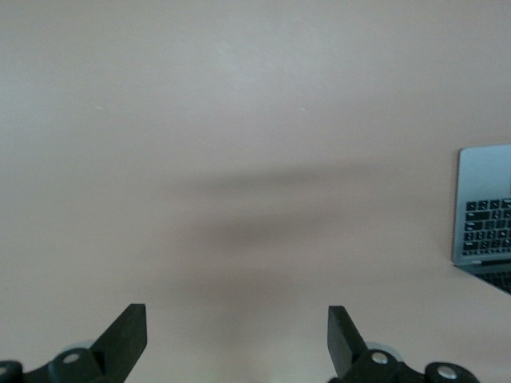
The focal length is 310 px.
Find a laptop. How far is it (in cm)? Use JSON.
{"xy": [481, 243], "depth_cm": 54.3}
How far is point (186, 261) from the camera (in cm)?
56.9
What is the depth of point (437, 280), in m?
0.565
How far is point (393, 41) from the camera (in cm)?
46.8
